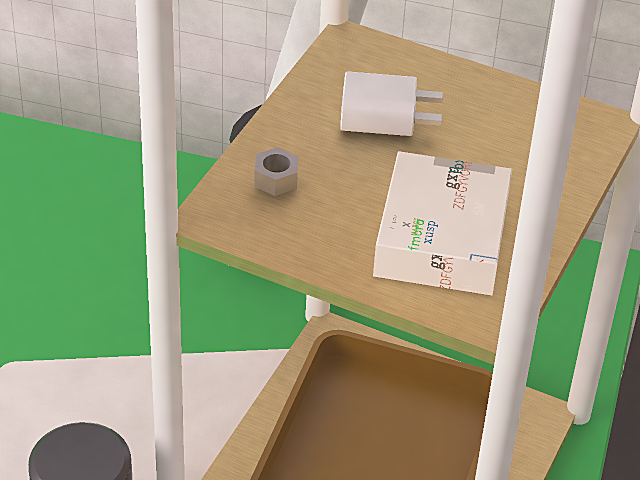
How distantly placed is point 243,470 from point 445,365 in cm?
17.4

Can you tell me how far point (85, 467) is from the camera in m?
1.086

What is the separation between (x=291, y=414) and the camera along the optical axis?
1250 mm

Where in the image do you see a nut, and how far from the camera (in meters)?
[276, 179], 1.010 meters

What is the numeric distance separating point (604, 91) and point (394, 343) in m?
0.351

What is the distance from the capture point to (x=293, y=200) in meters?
1.017

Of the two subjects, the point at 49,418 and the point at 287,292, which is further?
the point at 287,292

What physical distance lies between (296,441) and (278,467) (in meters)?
0.028

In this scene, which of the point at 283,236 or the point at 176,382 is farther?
the point at 176,382

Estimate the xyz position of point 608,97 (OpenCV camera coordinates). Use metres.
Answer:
(0.260, -0.128, 1.525)

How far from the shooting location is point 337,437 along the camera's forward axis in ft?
4.108

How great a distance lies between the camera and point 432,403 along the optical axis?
127.9 cm

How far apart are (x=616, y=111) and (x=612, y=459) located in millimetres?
1375

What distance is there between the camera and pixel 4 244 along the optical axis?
55.32 inches

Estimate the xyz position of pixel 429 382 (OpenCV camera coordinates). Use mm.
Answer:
(84, 109, 1294)

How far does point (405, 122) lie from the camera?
1.050 metres

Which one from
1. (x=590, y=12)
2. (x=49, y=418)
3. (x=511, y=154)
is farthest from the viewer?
(x=49, y=418)

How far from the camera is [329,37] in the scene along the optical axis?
1134mm
